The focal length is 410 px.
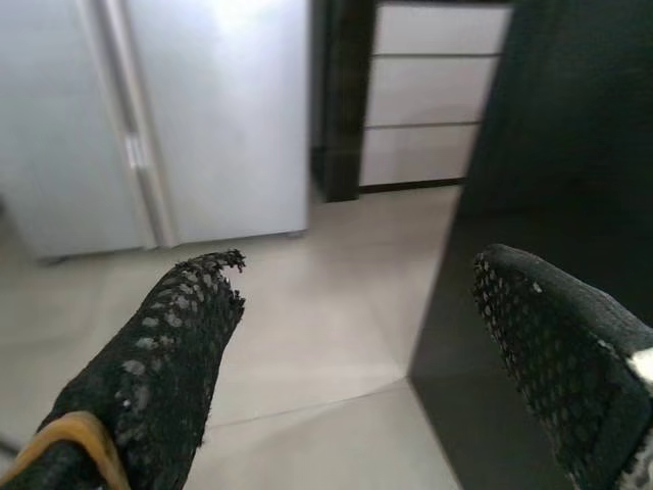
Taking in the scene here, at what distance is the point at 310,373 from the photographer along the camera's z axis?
871 millimetres

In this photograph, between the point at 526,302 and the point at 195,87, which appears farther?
the point at 195,87

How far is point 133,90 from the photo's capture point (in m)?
0.90

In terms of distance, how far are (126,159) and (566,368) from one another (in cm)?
105.8

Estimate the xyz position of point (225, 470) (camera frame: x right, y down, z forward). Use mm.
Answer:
(-175, 402, 718)

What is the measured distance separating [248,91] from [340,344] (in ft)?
2.04

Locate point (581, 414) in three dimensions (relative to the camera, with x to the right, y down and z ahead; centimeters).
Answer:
(4.1, 2.8, 6.5)

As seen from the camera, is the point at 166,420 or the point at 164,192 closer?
the point at 166,420

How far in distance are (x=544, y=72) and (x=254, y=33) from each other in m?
0.67

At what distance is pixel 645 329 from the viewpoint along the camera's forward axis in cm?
6.1

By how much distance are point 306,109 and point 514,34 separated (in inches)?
24.64

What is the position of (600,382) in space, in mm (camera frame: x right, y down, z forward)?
(42, 21, 62)

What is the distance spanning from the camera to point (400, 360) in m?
0.90

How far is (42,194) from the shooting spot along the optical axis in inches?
38.33

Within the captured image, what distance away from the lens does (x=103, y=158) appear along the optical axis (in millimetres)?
962

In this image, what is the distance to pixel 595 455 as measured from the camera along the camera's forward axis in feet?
0.21

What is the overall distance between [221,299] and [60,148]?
1.04 m

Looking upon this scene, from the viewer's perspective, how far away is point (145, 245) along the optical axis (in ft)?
3.65

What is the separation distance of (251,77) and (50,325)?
727 mm

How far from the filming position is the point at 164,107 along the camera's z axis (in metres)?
0.94
